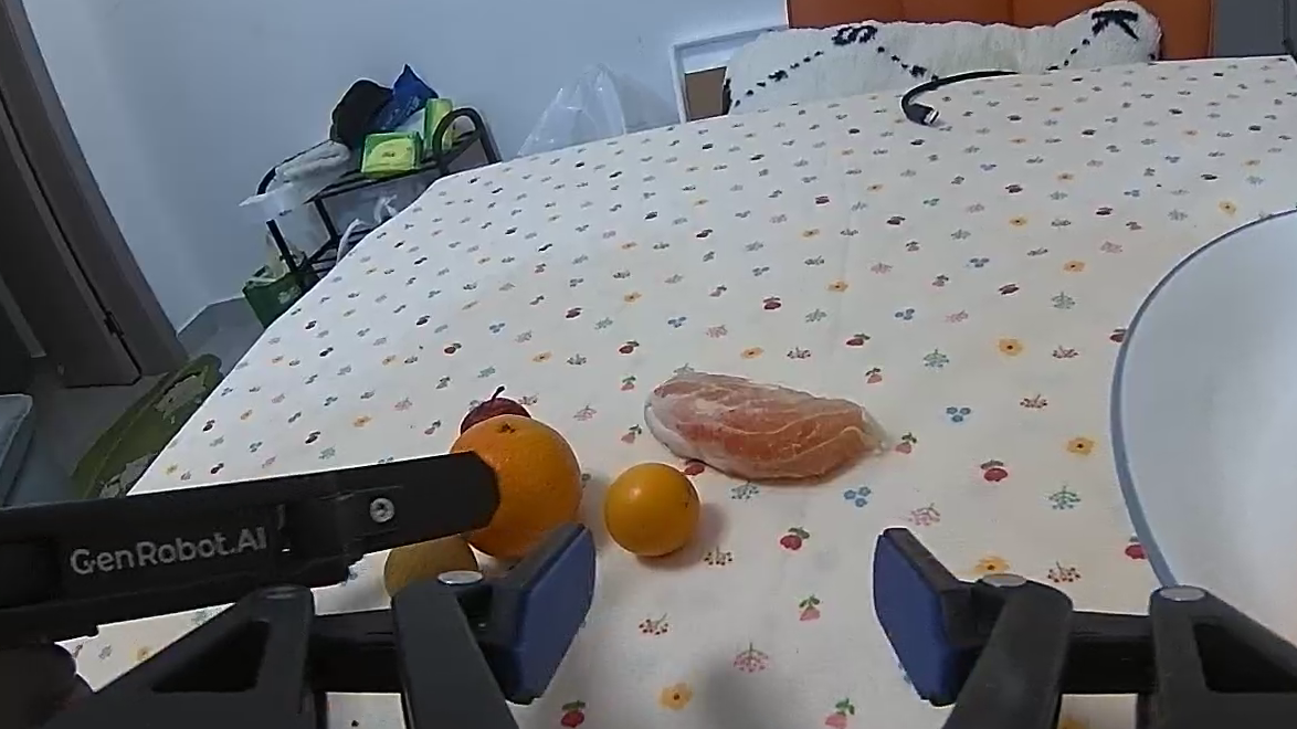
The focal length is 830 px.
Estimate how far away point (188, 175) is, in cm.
210.4
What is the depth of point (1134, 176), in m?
0.325
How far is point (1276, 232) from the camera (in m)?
0.203
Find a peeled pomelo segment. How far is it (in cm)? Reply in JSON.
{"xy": [748, 431], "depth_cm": 22.4}
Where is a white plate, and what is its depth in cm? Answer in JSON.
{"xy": [1251, 425], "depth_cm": 18.3}
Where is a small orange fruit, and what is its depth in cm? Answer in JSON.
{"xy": [650, 505], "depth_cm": 20.8}
